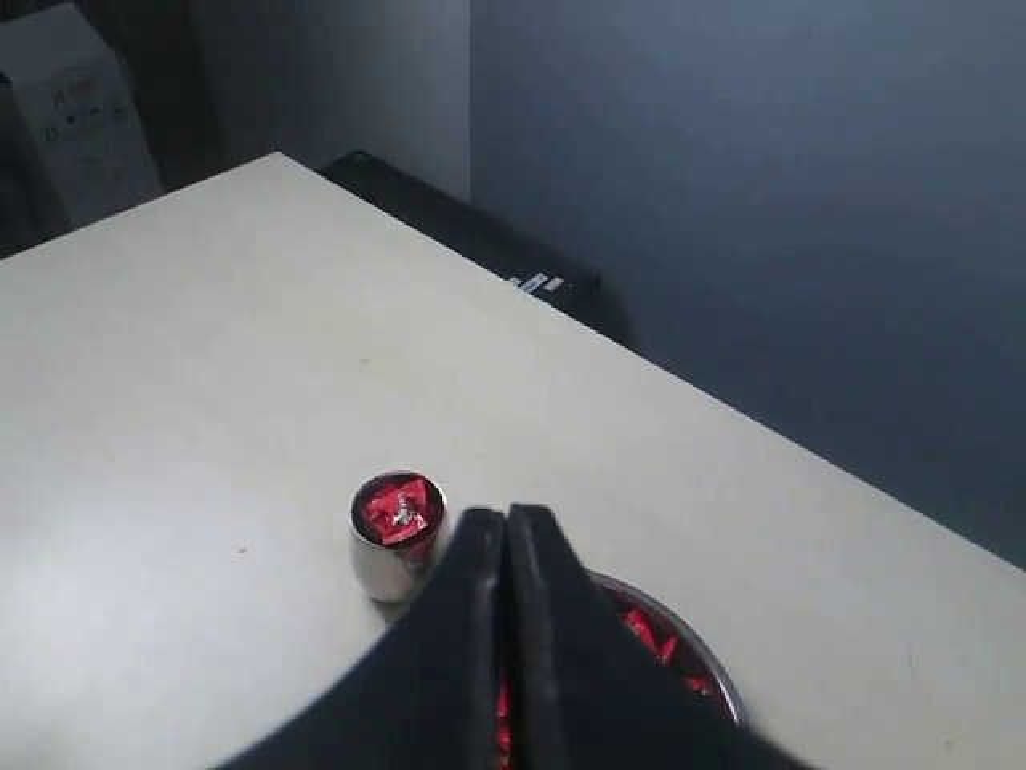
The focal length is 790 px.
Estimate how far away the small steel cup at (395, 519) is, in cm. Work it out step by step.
Physical size ≈ 8.6 cm
Edges: (372, 595), (410, 472)
Apparent size = √((410 − 372)² + (595 − 472)²) = 129 px
Depth = focal length × physical size ÷ apparent size = 790 × 8.6 ÷ 129 = 52.7 cm
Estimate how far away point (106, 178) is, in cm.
170.3
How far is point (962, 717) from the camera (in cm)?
53.6
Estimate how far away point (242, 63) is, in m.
1.707
